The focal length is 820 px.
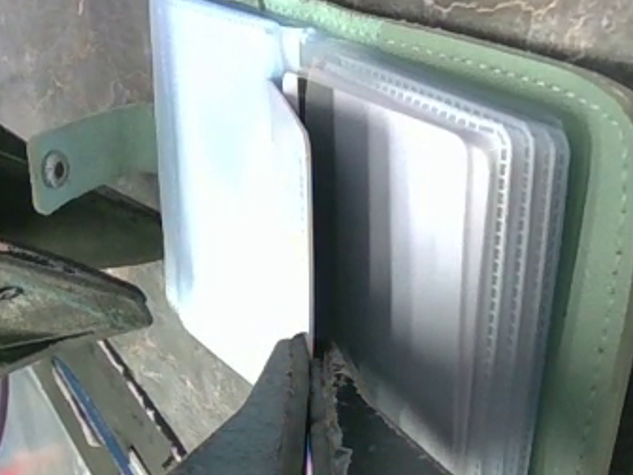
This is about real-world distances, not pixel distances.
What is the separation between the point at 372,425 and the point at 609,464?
0.145 feet

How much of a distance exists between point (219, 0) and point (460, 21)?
77 millimetres

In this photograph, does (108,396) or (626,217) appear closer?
(626,217)

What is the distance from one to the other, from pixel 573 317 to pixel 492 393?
1.9 cm

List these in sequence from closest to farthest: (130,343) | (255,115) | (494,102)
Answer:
1. (494,102)
2. (255,115)
3. (130,343)

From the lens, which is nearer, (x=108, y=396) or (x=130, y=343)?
(x=130, y=343)

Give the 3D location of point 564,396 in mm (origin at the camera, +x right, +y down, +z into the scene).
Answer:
(37, 24, 120)

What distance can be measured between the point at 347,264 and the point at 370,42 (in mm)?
41

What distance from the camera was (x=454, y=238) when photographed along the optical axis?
0.413 feet

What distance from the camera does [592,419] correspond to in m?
0.116

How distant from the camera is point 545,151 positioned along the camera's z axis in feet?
0.360

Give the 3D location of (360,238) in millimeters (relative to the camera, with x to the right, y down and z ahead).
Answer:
(8, 0, 149)

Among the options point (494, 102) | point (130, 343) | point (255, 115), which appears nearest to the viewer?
point (494, 102)

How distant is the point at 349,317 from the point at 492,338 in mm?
40

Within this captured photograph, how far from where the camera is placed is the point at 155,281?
28.3 centimetres

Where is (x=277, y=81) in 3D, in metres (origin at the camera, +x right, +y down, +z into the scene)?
(-0.008, -0.032, 0.168)

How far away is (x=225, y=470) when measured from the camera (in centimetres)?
8.6

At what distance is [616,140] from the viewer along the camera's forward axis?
104mm

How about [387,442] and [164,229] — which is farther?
[164,229]

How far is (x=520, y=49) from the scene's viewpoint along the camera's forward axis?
4.63 inches

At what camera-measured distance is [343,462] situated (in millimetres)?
87

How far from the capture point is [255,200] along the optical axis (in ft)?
0.602

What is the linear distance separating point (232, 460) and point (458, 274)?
52 millimetres
